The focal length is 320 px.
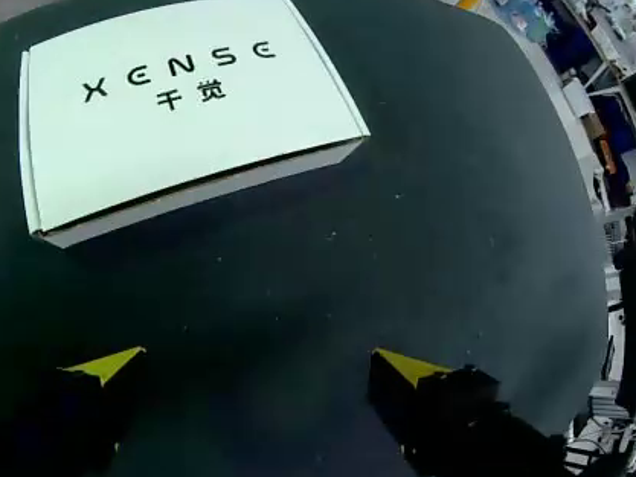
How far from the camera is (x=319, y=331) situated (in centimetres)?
19.8

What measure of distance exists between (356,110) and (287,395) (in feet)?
0.593

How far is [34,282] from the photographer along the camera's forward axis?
0.136m

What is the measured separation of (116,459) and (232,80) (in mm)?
241

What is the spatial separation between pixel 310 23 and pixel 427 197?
18.9cm

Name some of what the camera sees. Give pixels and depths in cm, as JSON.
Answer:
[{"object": "box", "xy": [185, 108], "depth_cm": 14.9}]

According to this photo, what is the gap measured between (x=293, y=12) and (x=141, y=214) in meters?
0.176

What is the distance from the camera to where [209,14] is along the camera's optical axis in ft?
0.549

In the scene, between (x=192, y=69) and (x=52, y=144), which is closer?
(x=52, y=144)

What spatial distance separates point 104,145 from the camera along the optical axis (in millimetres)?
130

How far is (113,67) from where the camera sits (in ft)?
0.452

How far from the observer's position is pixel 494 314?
10.33 inches

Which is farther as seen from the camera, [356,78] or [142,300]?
[356,78]

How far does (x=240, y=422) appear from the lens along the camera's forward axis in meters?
0.168

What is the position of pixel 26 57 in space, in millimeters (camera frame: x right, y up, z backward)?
(-181, 122, -118)

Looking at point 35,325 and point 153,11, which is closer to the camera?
point 35,325

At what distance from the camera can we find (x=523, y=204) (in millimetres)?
314

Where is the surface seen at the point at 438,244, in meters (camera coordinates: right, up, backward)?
(0.098, -0.005, -0.248)
